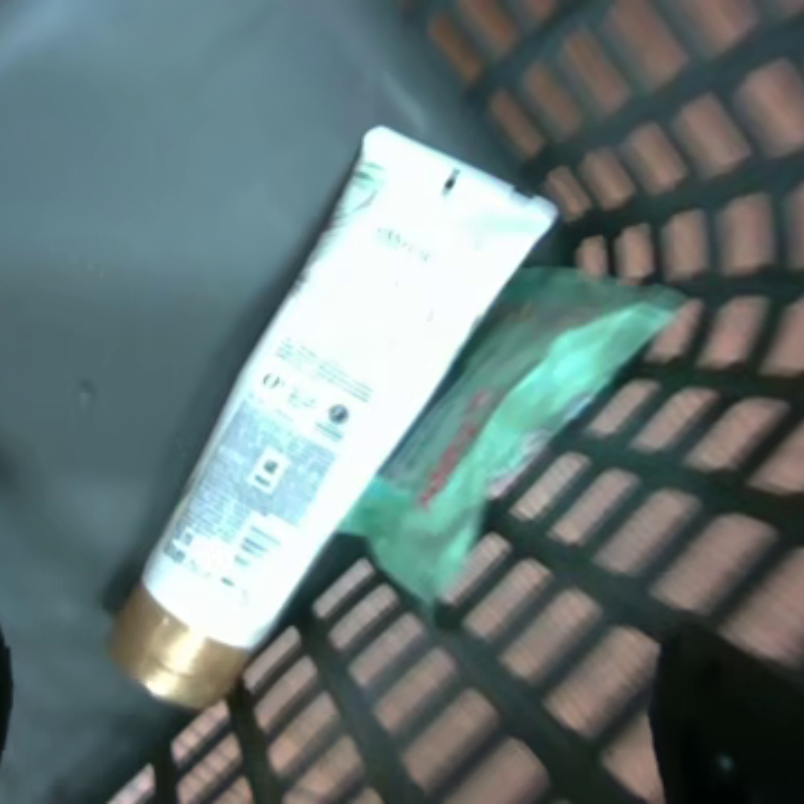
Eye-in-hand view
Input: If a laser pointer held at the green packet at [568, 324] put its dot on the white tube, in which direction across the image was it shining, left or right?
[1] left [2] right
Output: 1
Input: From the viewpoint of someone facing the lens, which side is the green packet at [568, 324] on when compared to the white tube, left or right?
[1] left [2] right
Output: 1
